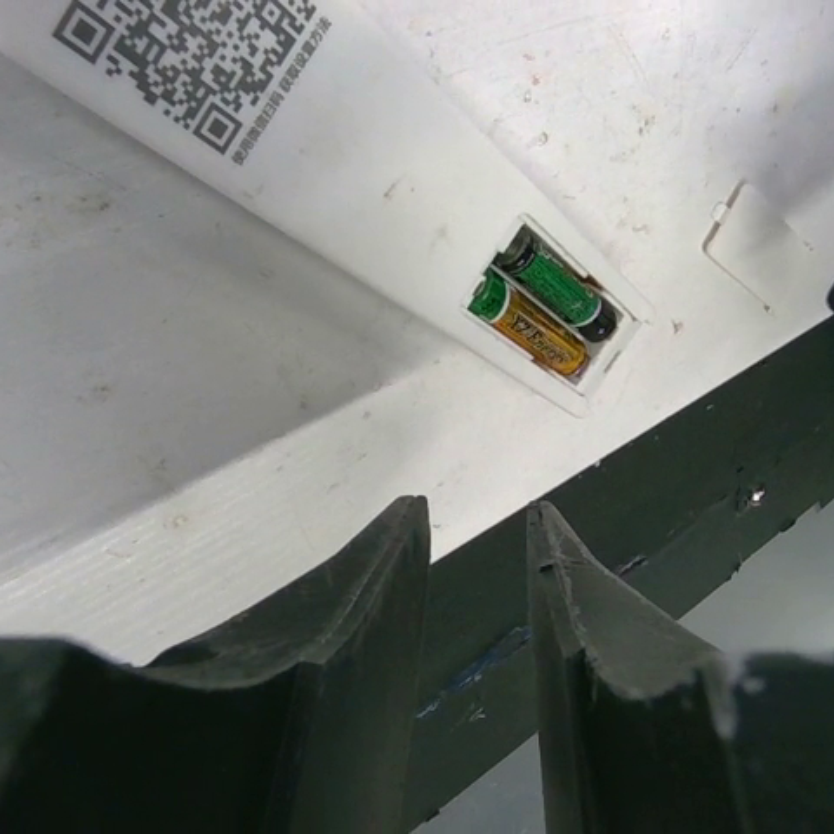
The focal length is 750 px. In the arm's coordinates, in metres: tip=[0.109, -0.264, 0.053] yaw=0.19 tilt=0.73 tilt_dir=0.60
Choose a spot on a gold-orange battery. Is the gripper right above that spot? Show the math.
Gold-orange battery: pixel (504, 308)
Where the gripper would land: (362, 412)
Gap right in the image ≈ 0.026 m
Gap up in the image ≈ 0.028 m
Image right, in the arm's axes = (cos(yaw), sin(yaw)) = (cos(0.19), sin(0.19)) = (0.982, 0.189)
Image up, in the arm's axes = (-sin(yaw), cos(yaw)) = (-0.189, 0.982)
Move = gap right * image right + gap up * image up = 0.026 * (0.982, 0.189) + 0.028 * (-0.189, 0.982) = (0.020, 0.032) m
Goal = tip + move = (0.109, -0.264) + (0.020, 0.032) = (0.129, -0.232) m
Distance to move = sqrt(0.020^2 + 0.032^2) = 0.038 m
Lined up (within 0.02 m)? 0.038 >= 0.02, so no
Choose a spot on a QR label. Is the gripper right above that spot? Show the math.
QR label: pixel (197, 51)
Where the gripper would land: (362, 412)
Gap right in the image ≈ -0.029 m
Gap up in the image ≈ 0.084 m
Image right, in the arm's axes = (cos(yaw), sin(yaw)) = (cos(0.19), sin(0.19)) = (0.982, 0.189)
Image up, in the arm's axes = (-sin(yaw), cos(yaw)) = (-0.189, 0.982)
Move = gap right * image right + gap up * image up = -0.029 * (0.982, 0.189) + 0.084 * (-0.189, 0.982) = (-0.044, 0.077) m
Goal = tip + move = (0.109, -0.264) + (-0.044, 0.077) = (0.065, -0.187) m
Distance to move = sqrt((-0.044)^2 + 0.077^2) = 0.089 m
Lined up (within 0.02 m)? 0.089 >= 0.02, so no
